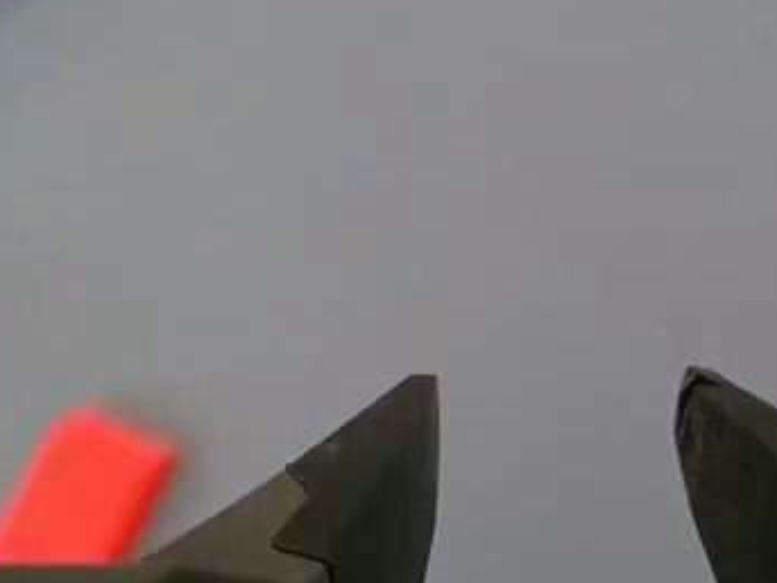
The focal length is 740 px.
[INFO] the small red block left/right of gripper: left
[INFO] forward gap from fingertips along the approach axis to the small red block (centimetres): 6.1
